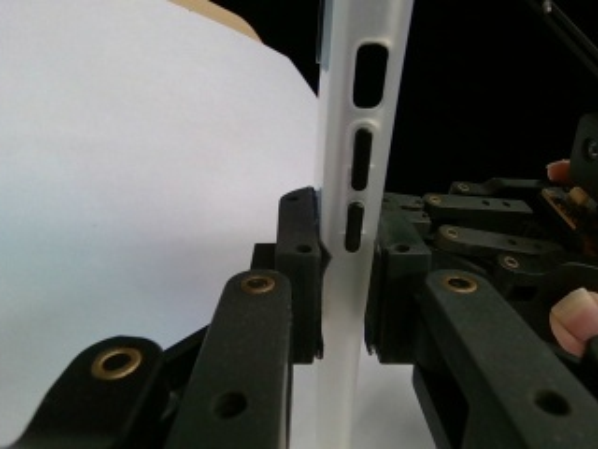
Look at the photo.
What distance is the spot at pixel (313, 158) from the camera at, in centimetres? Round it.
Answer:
Depth: 44 centimetres.
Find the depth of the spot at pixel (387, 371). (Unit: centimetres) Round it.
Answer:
Close to 31 centimetres.
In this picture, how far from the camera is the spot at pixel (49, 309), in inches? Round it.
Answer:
Close to 7 inches.
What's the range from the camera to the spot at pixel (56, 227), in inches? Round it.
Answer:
The camera is 7 inches from the spot at pixel (56, 227).
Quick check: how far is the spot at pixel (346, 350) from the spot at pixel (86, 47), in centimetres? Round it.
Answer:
I get 28 centimetres.
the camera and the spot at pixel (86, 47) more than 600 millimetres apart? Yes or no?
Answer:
No.
